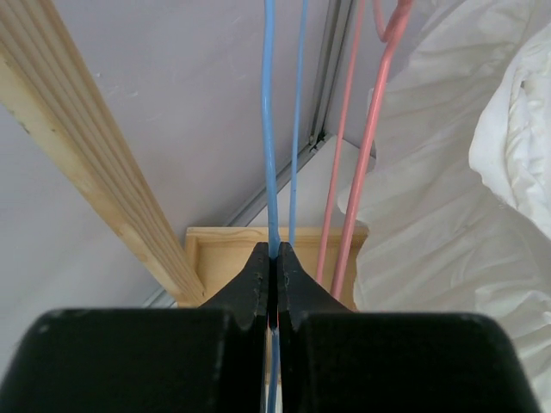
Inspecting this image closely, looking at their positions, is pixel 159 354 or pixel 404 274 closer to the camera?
pixel 159 354

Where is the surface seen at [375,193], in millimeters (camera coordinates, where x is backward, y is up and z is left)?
(-336, 15, -99)

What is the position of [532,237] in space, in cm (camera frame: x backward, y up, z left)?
(-17.2, -1.5, -13.2)

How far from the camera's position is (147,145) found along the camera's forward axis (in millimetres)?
364

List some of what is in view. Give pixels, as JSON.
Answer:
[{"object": "hanger", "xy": [268, 129]}]

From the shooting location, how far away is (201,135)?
1.442ft

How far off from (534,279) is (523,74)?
0.135m

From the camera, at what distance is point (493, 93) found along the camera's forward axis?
0.219 m

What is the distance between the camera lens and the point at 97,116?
18.4 centimetres

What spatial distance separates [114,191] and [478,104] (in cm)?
24.9

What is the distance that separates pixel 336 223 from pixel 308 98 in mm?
249

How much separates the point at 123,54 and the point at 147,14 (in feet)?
0.126

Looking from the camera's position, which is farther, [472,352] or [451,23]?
[451,23]

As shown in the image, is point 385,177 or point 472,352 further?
point 385,177

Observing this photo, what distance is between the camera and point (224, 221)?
0.665 metres

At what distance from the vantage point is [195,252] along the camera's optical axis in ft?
1.777

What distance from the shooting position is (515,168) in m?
0.202

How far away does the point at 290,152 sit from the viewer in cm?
74.2
